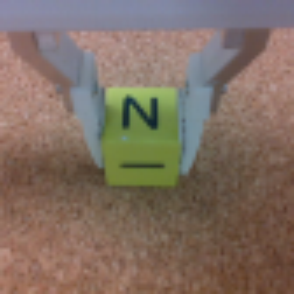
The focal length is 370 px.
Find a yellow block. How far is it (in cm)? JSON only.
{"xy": [141, 145], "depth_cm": 16.6}
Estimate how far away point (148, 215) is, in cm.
17.8
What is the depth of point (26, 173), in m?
0.19
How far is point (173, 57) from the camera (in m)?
0.25
